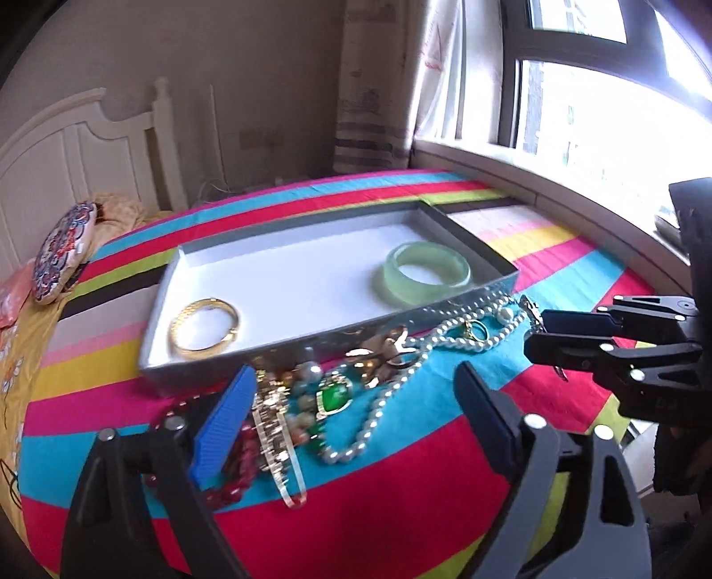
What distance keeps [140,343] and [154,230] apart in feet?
0.959

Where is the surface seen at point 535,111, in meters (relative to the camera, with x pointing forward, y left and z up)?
(0.665, -0.653, 0.658)

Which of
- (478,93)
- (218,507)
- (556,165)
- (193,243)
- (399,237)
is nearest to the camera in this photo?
(218,507)

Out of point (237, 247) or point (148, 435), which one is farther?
point (237, 247)

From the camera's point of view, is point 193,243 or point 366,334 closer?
point 366,334

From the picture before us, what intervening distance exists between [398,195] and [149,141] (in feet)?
3.243

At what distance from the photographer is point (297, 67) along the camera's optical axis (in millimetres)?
811

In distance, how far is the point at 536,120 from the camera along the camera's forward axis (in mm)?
684

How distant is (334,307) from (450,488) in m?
0.153

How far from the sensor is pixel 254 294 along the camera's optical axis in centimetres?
22.9

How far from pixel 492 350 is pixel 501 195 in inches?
16.99

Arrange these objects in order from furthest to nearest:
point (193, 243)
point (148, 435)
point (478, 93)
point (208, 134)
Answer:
1. point (208, 134)
2. point (478, 93)
3. point (193, 243)
4. point (148, 435)

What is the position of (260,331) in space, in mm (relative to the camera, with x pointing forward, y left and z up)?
(195, 70, -28)

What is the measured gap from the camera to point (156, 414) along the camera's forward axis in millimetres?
134

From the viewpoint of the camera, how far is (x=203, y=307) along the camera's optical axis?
214mm

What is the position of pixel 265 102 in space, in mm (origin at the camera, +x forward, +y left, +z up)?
(859, 357, 763)

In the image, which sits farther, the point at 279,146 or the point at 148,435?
the point at 279,146

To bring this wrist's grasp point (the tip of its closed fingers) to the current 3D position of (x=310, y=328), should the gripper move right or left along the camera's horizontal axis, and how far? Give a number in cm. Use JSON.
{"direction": "left", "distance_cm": 3.2}

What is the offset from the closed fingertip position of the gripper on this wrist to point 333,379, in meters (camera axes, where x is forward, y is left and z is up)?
(0.024, 0.012, -0.015)

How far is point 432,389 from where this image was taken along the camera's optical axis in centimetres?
15.9

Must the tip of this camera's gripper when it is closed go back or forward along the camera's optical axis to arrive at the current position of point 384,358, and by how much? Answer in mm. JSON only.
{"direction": "forward", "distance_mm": 41}

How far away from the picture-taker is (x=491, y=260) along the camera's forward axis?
234 millimetres

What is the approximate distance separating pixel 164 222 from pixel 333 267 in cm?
36.5

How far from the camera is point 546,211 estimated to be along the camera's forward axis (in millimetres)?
422

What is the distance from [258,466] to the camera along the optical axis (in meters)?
0.111

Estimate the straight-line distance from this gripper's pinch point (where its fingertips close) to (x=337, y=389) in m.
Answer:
0.030

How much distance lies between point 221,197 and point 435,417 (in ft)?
3.379
